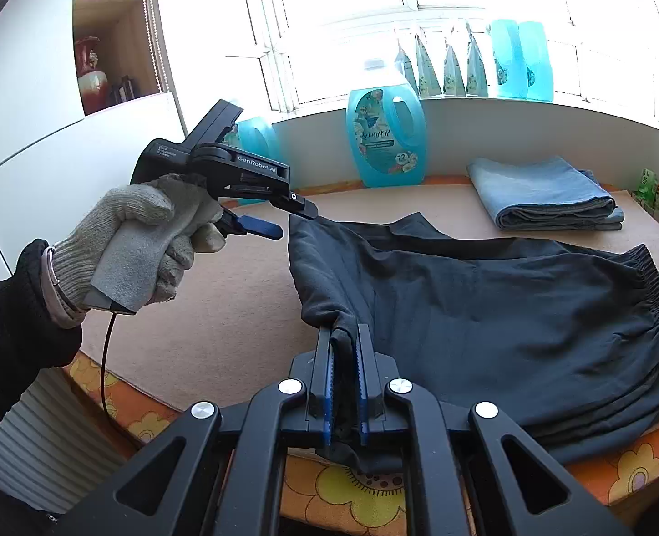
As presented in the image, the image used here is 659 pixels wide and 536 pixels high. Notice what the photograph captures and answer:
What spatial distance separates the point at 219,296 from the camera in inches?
14.39

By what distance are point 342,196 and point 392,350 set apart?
0.419m

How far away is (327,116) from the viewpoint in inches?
21.73

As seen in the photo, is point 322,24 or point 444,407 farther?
point 322,24

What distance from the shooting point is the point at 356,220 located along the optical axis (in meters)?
0.468

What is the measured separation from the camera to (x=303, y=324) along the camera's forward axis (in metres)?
0.287

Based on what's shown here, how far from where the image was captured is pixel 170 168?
17.4 centimetres

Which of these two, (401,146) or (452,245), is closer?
(452,245)

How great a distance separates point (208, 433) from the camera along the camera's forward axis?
0.056m

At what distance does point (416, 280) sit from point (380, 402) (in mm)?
198

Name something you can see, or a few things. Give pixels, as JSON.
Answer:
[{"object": "dark pants", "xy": [497, 310]}]

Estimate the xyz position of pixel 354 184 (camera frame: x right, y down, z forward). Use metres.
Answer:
(0.056, -0.190, 0.625)

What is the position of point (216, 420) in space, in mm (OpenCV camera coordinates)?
(-30, 40, 62)

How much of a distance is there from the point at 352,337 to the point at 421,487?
0.068m

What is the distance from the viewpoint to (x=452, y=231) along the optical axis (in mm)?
374

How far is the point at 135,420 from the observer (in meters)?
0.211

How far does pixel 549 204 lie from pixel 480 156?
0.860ft

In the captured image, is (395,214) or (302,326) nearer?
(302,326)
